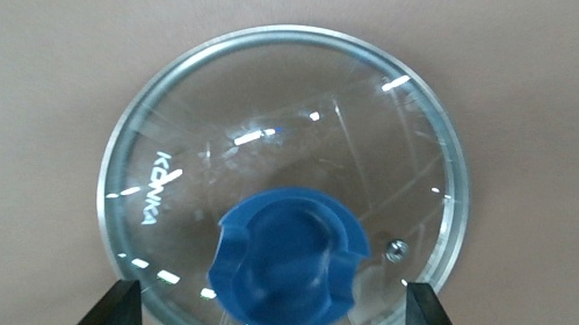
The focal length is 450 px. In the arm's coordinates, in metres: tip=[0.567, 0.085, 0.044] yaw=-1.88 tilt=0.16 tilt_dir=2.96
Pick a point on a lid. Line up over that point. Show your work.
Lid: pixel (283, 180)
Going straight down, the gripper lands at: (276, 282)
Gap right in the picture: about 0.002 m
Gap up in the picture: about 0.022 m
Picture right, in the arm's axes = (cos(yaw), sin(yaw)) = (cos(-1.88), sin(-1.88)) = (-0.304, -0.953)
Picture up, in the arm's axes = (-sin(yaw), cos(yaw)) = (0.953, -0.304)
Move = gap right * picture right + gap up * picture up = 0.002 * (-0.304, -0.953) + 0.022 * (0.953, -0.304) = (0.020, -0.009) m
Target = tip + move = (0.567, 0.085) + (0.020, -0.009) = (0.587, 0.076) m
Distance to move = sqrt(0.020^2 + (-0.009)^2) = 0.022 m
Lined up before the move (within 0.02 m)? 0.022 >= 0.02, so no
